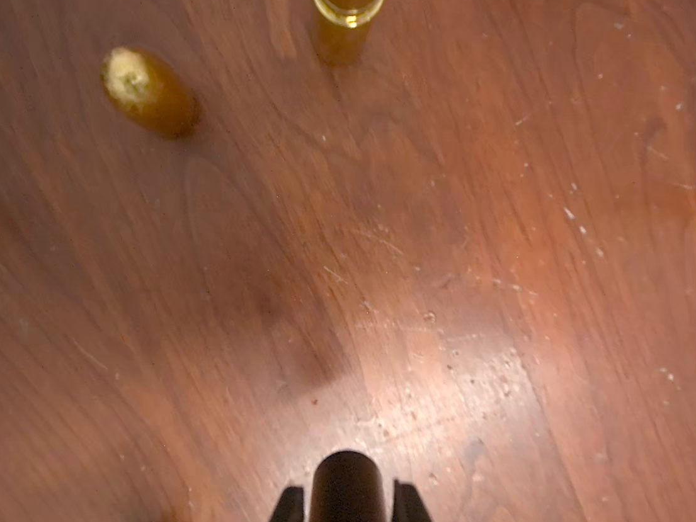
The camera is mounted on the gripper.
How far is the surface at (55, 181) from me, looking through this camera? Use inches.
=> 5.6 in
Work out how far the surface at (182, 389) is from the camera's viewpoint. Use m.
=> 0.154 m
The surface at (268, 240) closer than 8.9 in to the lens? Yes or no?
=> yes
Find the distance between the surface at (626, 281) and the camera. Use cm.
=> 16.7 cm
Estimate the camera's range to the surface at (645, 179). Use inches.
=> 6.4 in
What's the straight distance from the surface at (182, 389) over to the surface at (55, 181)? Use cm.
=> 7.9 cm
